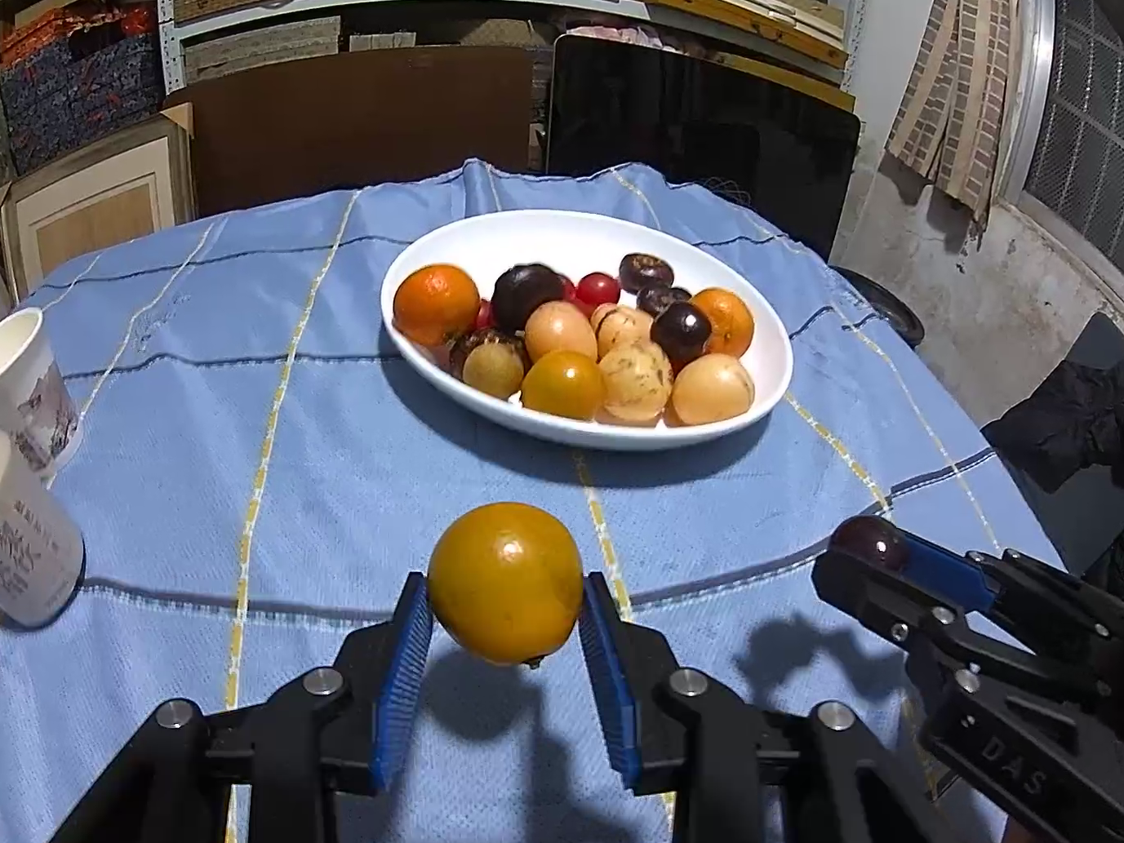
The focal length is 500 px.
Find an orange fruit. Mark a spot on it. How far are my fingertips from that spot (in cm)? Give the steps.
Where the fingertips would meet: pixel (502, 594), depth ≈ 13.1 cm
Orange fruit: pixel (436, 303), depth ≈ 23.6 cm
Forward = object depth − fingertip depth = 23.6 − 13.1 = 10.5 cm
Right of the fingertips ≈ -3.3 cm
Down from the fingertips ≈ -11.3 cm
Straight-line distance = √(forward² + right² + down²) = √(10.5² + (-3.3)² + (-11.3)²) = 15.8 cm
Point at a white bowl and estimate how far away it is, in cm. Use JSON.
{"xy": [581, 245], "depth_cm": 37.1}
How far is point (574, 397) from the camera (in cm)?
22.1
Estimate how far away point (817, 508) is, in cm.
23.0
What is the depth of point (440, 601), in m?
0.110
